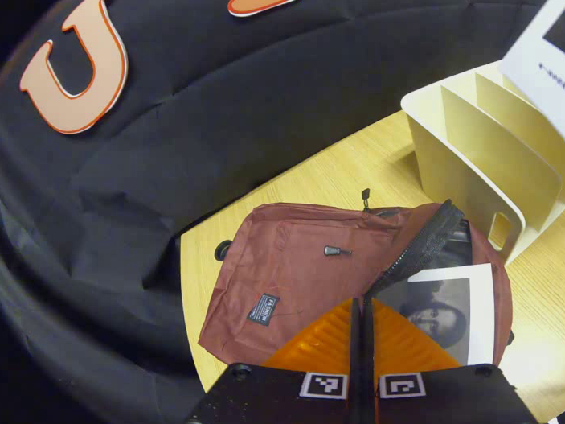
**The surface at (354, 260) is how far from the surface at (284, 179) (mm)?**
324

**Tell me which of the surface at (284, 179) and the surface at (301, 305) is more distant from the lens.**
surface at (284, 179)

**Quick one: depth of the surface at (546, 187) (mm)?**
185

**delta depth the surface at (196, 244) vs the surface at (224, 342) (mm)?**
298

